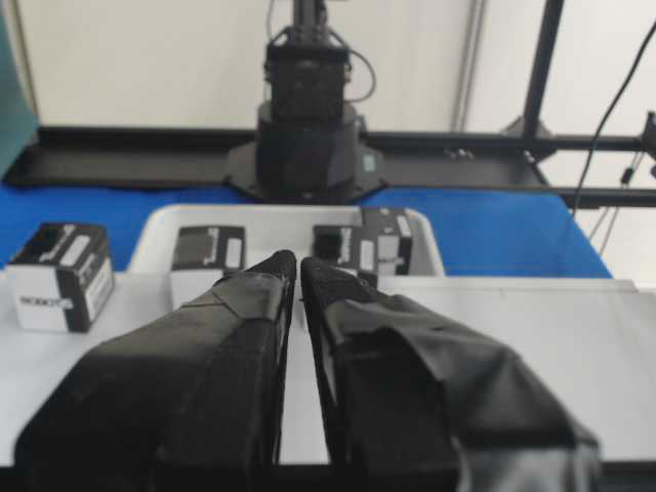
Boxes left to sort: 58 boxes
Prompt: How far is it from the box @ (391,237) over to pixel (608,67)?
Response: 1244 mm.

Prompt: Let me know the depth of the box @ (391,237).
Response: 625 mm.

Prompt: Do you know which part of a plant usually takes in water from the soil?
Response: The roots usually take in water from the soil.

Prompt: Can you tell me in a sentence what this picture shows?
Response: It shows my black gripper reaching over a white table with small black and white boxes and a white tray on it.

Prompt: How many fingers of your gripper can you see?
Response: I can see two gripper fingers.

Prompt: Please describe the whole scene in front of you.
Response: My dark gripper is in the foreground over a white tabletop, with small black and white boxes ahead, some of them at a white tray. Behind the tray there is a blue surface and a black mechanical stand mounted on a dark frame. The background is a pale wall with a few cables hanging in view.

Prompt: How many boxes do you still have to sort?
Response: I still have 58 boxes to sort.

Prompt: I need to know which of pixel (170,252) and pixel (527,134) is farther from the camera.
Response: Pixel (527,134).

